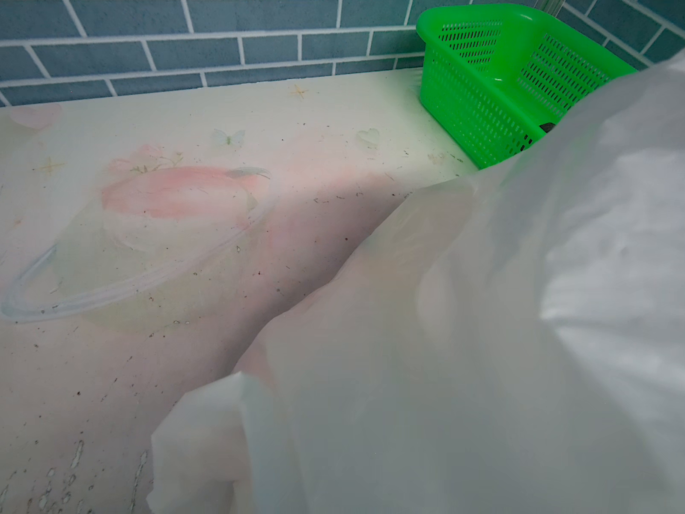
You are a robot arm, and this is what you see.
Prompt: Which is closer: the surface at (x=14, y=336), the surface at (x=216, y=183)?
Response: The surface at (x=14, y=336)

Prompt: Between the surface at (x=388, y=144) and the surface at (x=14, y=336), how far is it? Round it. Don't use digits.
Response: Forty-five centimetres

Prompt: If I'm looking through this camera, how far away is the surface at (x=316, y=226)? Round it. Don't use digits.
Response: Thirty-four centimetres

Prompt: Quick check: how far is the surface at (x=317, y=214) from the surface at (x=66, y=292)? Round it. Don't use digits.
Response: Twenty-five centimetres

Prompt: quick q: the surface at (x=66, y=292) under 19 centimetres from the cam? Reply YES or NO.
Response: NO

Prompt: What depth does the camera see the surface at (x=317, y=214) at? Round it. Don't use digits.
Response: Thirty-five centimetres

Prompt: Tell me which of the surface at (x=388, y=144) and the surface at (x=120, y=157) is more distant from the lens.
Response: The surface at (x=388, y=144)

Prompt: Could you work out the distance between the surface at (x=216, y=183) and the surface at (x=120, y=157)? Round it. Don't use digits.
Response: Twelve centimetres

